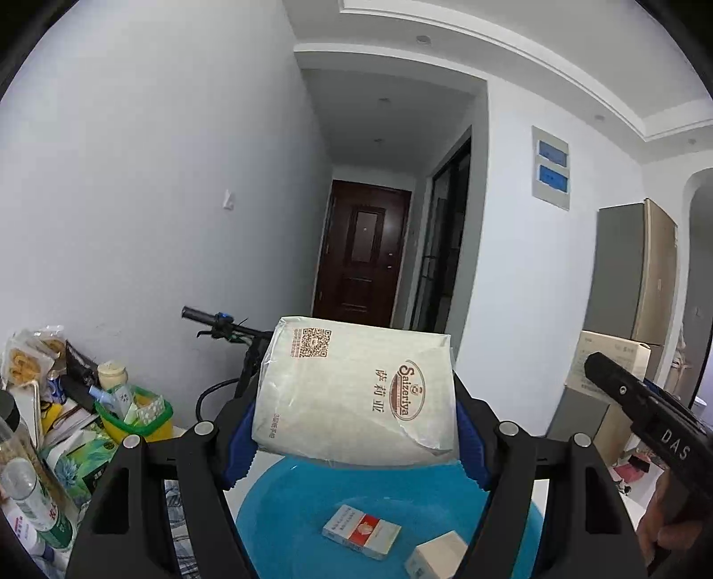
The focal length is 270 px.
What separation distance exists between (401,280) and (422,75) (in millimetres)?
2837

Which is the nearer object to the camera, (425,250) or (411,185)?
(425,250)

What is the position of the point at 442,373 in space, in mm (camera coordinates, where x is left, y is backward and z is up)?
(-33, -98, -28)

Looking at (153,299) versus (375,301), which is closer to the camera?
(153,299)

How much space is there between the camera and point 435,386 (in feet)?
0.31

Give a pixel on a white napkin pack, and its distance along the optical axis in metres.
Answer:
(357, 392), 0.091 metres

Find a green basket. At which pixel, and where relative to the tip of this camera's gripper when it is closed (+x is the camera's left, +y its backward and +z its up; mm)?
(134, 414), offset (317, -140, -129)

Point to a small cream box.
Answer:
[437,557]

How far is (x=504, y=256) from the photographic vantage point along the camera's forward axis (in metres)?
1.35

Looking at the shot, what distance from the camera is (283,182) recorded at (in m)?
1.79

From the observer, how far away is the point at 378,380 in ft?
0.31

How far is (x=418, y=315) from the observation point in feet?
9.63

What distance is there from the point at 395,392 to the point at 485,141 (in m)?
1.73

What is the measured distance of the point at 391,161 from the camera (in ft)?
10.94

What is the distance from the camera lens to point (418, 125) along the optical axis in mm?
2165

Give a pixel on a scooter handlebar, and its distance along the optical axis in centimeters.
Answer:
[211, 320], 68.0 centimeters

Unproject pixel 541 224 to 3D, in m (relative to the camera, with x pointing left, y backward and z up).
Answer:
(-1.088, -1.298, 0.446)

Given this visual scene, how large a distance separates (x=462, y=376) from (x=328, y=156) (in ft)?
9.99

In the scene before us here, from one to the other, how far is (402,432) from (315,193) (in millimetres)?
3172

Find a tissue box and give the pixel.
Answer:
(76, 459)

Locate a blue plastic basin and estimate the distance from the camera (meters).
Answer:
(290, 503), 0.255 meters

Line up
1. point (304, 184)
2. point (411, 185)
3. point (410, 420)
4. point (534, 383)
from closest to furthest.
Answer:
point (410, 420)
point (534, 383)
point (304, 184)
point (411, 185)

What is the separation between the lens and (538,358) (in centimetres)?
142.4
